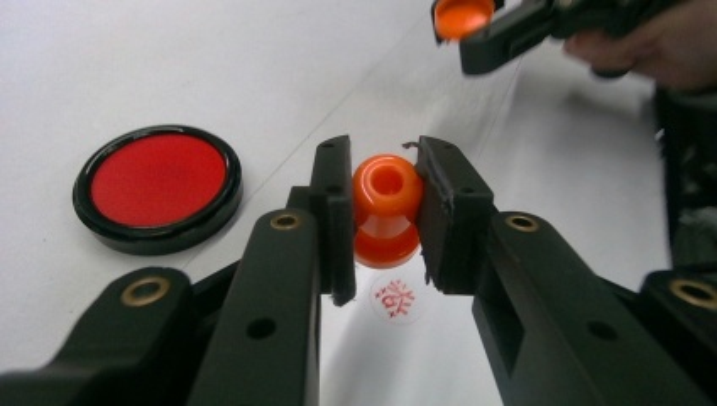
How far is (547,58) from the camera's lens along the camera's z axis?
316 millimetres

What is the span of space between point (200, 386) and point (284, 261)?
2.4 centimetres

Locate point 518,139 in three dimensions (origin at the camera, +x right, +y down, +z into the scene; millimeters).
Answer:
(104, -40, 235)

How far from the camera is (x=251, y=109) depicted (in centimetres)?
21.9

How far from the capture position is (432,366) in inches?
5.41

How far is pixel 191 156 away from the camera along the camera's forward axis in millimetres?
172

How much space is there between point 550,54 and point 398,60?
14.6 cm

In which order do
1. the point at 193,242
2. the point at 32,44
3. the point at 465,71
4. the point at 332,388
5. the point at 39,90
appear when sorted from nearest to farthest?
the point at 332,388, the point at 193,242, the point at 465,71, the point at 39,90, the point at 32,44

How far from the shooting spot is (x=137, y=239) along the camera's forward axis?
143mm

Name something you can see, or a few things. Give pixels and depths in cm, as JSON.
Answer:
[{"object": "stamp", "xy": [386, 207], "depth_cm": 9.7}, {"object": "small red imprint", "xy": [394, 300], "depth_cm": 15.3}]

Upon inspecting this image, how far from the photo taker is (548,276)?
0.192ft

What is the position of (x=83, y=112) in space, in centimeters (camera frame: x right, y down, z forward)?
(-15.0, -4.9, 19.9)

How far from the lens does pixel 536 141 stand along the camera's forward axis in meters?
0.237

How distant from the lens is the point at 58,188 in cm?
16.5

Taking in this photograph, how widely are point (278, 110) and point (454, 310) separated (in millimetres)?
150

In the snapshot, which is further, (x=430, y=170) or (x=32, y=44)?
(x=32, y=44)

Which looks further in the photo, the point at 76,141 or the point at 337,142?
the point at 76,141

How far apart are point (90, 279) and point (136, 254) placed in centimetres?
1.8
